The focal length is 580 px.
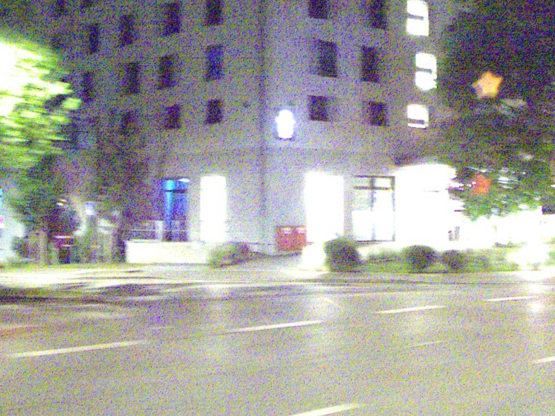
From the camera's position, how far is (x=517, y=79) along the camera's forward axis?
1754cm

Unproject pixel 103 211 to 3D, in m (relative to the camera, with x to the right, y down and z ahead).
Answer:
(-9.03, 0.17, 29.09)

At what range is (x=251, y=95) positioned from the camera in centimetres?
2911

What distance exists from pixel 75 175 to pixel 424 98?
2500 cm

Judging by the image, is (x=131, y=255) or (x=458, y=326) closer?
(x=458, y=326)

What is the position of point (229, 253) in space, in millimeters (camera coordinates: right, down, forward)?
(-2234, 1984, 26011)

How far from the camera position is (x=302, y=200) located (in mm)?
29474

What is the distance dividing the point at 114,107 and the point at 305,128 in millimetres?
11999

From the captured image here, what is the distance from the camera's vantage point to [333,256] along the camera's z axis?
70.1 ft

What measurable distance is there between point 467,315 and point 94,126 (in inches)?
959

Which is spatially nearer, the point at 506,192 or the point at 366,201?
the point at 506,192

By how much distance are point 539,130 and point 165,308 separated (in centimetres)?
1238

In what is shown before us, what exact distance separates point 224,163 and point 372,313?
2127cm

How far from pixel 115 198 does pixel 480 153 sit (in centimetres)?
1756

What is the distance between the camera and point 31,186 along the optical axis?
3039 cm

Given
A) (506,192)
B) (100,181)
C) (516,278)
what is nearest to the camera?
(516,278)

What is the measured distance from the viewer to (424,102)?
33.6 m

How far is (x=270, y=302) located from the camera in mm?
10707

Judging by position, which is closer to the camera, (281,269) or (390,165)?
(281,269)

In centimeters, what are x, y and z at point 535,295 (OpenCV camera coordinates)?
(502, 166, 1185)

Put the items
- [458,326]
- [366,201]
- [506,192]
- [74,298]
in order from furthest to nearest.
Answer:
[366,201] > [506,192] > [74,298] > [458,326]

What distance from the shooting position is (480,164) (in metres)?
18.9

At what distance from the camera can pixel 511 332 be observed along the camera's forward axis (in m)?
7.93
